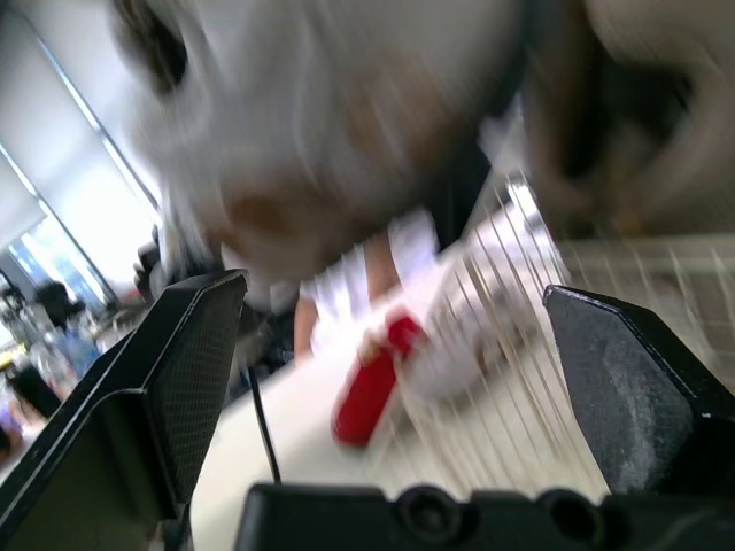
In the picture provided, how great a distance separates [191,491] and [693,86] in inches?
5.02

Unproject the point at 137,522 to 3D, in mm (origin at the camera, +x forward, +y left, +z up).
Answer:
(61, 32, -34)

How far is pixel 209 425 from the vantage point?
7.6 centimetres

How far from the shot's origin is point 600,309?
8.0cm

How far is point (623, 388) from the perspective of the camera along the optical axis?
72mm

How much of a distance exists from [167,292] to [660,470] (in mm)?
82

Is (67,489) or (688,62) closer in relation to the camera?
(67,489)

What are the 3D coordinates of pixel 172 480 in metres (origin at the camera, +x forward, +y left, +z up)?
(0.064, 0.028, -0.030)

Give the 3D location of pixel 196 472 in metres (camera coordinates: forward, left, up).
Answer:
(0.071, 0.027, -0.031)

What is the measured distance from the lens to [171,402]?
0.063 m

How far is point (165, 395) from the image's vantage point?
62 mm

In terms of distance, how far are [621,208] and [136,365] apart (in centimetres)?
13.2

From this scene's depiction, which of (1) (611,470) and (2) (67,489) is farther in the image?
(1) (611,470)

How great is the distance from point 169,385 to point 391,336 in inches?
15.22

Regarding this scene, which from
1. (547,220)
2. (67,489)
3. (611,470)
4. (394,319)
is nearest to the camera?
(67,489)

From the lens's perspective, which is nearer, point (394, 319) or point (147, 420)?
point (147, 420)

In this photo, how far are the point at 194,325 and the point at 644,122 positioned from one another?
0.382 ft

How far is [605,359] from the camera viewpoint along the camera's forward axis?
0.077 metres

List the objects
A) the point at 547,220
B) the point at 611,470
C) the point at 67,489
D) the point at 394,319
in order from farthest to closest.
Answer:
the point at 394,319, the point at 547,220, the point at 611,470, the point at 67,489

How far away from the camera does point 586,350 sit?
0.085 m

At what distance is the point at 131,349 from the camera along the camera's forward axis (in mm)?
64

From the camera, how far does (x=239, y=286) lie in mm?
97

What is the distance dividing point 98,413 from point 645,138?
13.3 centimetres
